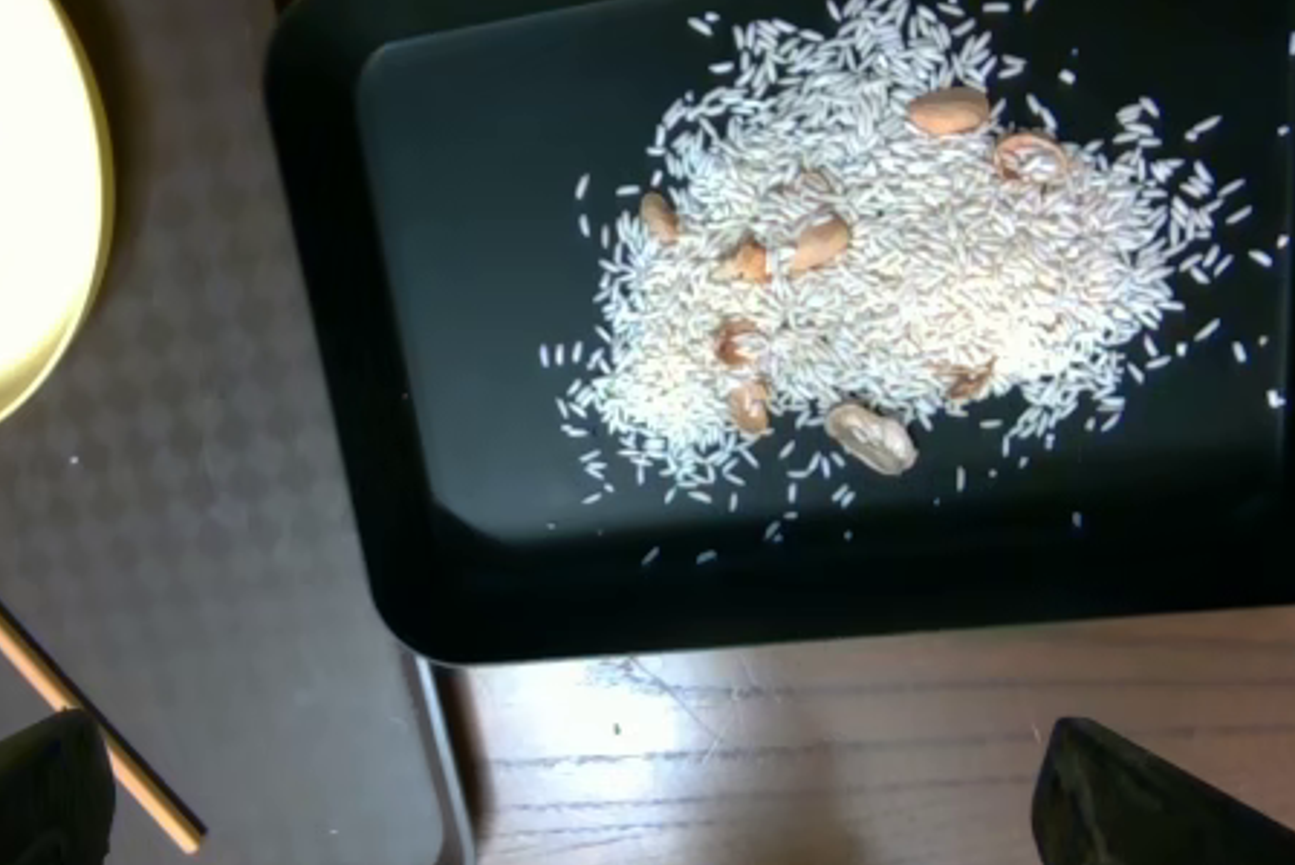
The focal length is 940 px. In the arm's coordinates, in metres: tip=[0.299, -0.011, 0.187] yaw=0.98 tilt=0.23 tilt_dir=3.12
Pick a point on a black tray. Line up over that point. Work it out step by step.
Black tray: pixel (475, 70)
Where the gripper would land: (645, 416)
Offset right in the image ≈ -0.050 m
Offset up in the image ≈ 0.099 m
Image right, in the arm's axes = (cos(yaw), sin(yaw)) = (cos(0.98), sin(0.98)) = (0.557, 0.830)
Image up, in the arm's axes = (-sin(yaw), cos(yaw)) = (-0.830, 0.557)
Move = offset right * image right + offset up * image up = -0.050 * (0.557, 0.830) + 0.099 * (-0.830, 0.557) = (-0.110, 0.014) m
Target = tip + move = (0.299, -0.011) + (-0.110, 0.014) = (0.189, 0.003) m
Length of the move = sqrt((-0.110)^2 + 0.014^2) = 0.111 m
Lined up before moving (within 0.02 m)? 0.111 >= 0.02, so no
